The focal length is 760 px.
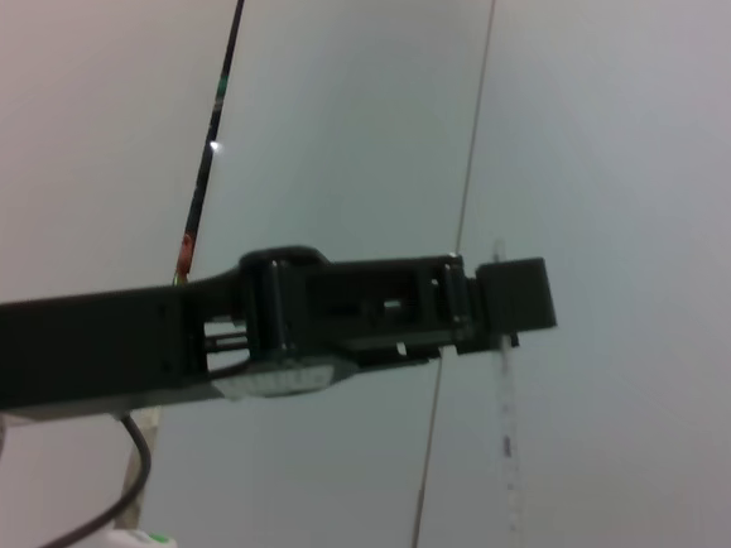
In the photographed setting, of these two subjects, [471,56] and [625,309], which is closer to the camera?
[625,309]

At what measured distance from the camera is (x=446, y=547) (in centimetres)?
54.0

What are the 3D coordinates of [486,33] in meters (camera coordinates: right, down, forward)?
(0.099, -0.197, 0.626)

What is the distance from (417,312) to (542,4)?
0.517m

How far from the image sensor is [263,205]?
31.41 inches

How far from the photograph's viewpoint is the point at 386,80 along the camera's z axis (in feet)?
2.292

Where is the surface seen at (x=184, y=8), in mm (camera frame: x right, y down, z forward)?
(-206, -303, 879)

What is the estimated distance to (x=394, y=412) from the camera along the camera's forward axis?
0.607m

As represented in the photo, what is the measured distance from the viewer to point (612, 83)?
53.3 centimetres

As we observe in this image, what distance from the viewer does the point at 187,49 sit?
88.5 centimetres

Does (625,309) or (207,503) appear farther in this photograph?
(207,503)

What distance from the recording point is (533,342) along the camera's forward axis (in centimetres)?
53.1

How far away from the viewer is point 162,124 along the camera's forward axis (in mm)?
864

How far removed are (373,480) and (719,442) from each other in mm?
269

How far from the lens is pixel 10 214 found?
757 mm

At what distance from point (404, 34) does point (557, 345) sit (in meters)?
0.333

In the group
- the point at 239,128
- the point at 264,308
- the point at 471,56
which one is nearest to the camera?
the point at 264,308

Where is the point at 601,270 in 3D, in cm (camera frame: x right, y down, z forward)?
(15.6, -0.2, 50.6)

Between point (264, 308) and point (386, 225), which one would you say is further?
point (386, 225)

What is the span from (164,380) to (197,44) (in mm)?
831

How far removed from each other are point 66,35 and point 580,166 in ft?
1.794

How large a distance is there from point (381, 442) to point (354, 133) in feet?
0.947

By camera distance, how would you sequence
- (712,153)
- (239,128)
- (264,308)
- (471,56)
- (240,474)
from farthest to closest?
(239,128)
(240,474)
(471,56)
(712,153)
(264,308)
